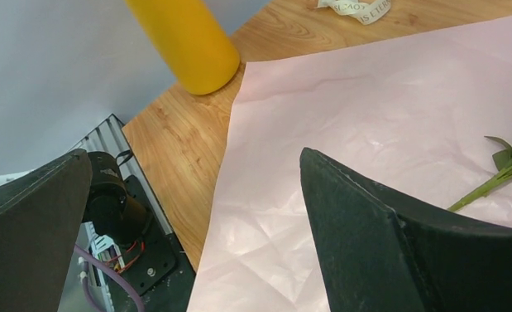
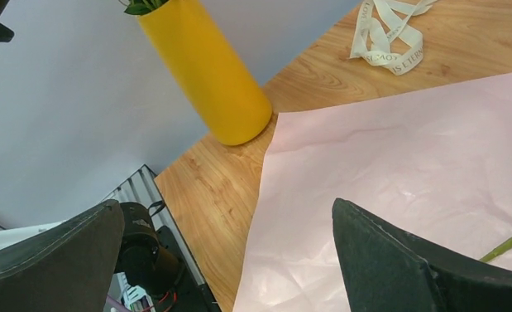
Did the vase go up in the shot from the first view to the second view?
No
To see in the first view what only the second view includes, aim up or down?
Up
